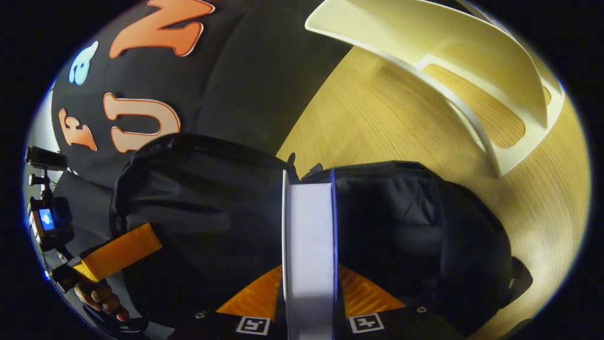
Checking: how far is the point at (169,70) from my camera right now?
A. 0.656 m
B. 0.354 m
B.
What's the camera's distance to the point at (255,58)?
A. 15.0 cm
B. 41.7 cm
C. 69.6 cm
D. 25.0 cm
B.
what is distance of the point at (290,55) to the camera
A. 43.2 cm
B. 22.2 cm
A.
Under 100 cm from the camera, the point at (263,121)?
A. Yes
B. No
A.
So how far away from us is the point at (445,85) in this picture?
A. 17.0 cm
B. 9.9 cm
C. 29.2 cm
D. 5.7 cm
A.
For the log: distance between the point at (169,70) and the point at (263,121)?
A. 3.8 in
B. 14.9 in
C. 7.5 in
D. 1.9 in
B.
